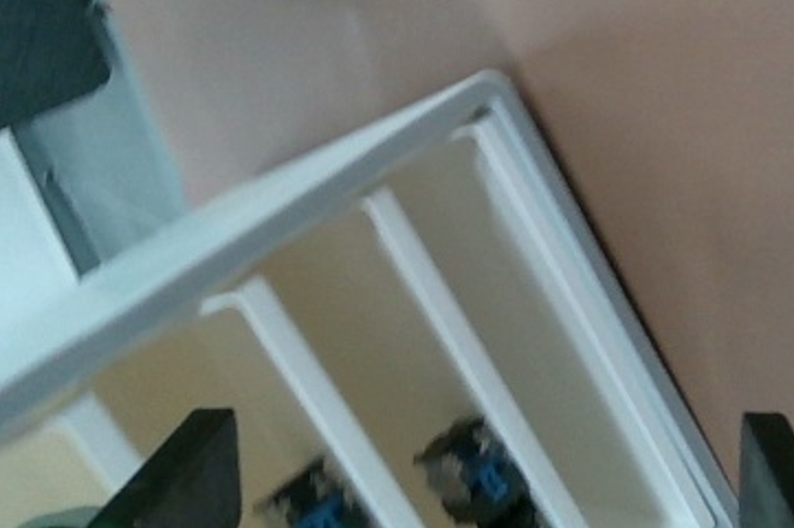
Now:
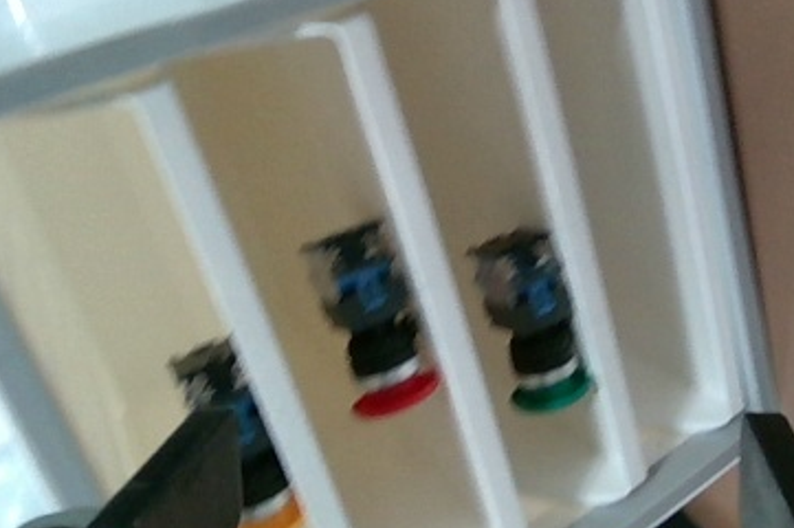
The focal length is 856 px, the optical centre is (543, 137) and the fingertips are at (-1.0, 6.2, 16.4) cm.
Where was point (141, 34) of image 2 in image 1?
[57, 356]
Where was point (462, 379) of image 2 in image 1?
out of view
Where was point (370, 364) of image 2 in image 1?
out of view
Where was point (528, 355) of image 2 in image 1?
out of view
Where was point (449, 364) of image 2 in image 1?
out of view
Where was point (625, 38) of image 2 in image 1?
[499, 223]
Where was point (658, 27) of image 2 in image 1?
[524, 204]
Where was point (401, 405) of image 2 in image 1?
out of view
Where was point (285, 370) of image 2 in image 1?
out of view
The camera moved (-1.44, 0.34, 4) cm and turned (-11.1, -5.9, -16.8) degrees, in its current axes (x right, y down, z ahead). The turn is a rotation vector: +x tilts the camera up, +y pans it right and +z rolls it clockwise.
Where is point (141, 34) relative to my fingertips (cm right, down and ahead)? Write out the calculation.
Same point in image 1: (57, 356)
Lens distortion: small, but the parallax is too slight for a reliable depth
Depth by eye ≈ 24.6 cm
Right of the camera = (x - centre x) · depth / focal length = (141 - 543) · 24.6 / 856 = -11.6 cm
Down from the camera = (y - centre y) · depth / focal length = (34 - 137) · 24.6 / 856 = -3.0 cm
Offset = (right, down, depth) - fingertips = (-11.6, -3.0, 24.6) - (-1.0, 6.2, 16.4) = (-10.6, -9.2, 8.2) cm
If I closed now, would that point be between the fingertips? no
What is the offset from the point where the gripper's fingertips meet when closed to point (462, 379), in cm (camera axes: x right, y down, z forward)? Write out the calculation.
Same point in image 1: out of view, so can't triangulate
Depth by eye ≈ 32.7 cm
Right of the camera = (x - centre x) · depth / focal length = (462 - 543) · 32.7 / 856 = -3.1 cm
Down from the camera = (y - centre y) · depth / focal length = (379 - 137) · 32.7 / 856 = 9.2 cm
Offset = (right, down, depth) - fingertips = (-3.1, 9.2, 32.7) - (-1.0, 6.2, 16.4) = (-2.1, 3.0, 16.3) cm
If I closed now, would that point be between the fingertips? no
